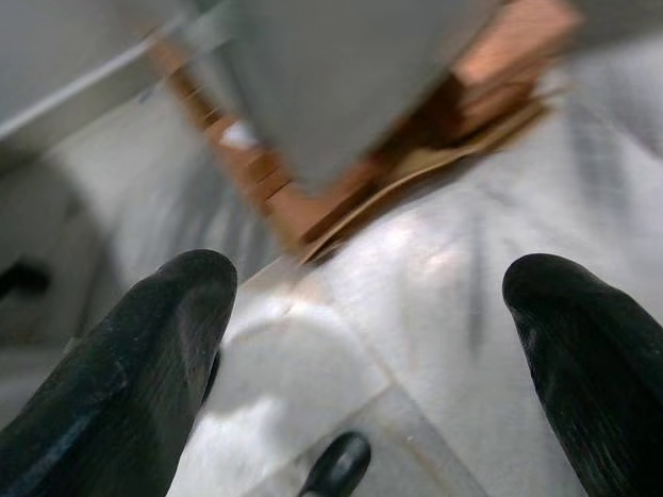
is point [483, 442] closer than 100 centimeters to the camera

yes

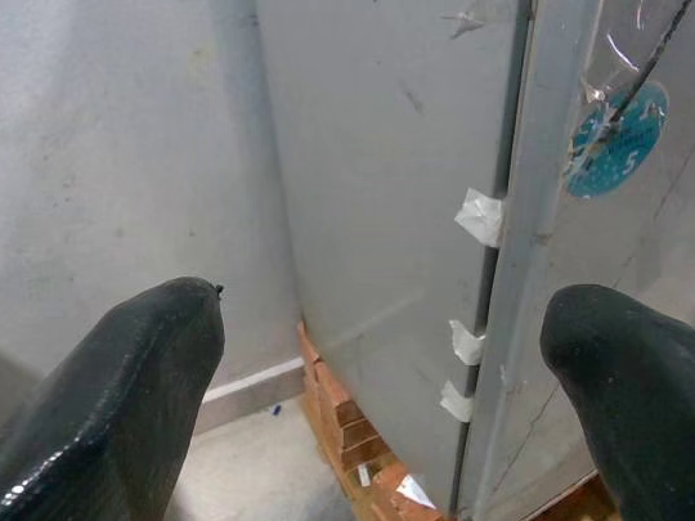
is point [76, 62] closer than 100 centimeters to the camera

yes

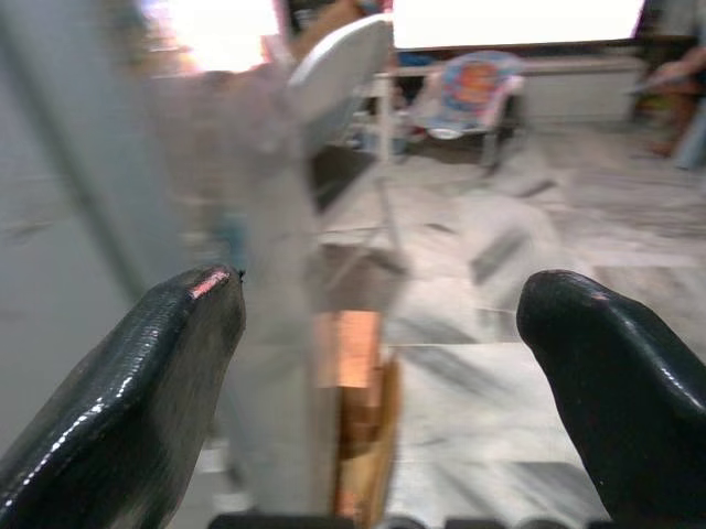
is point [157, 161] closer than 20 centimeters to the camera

no

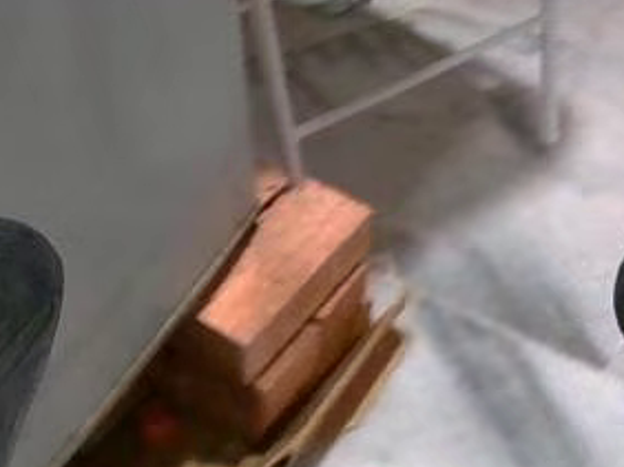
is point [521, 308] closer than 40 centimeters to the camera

no

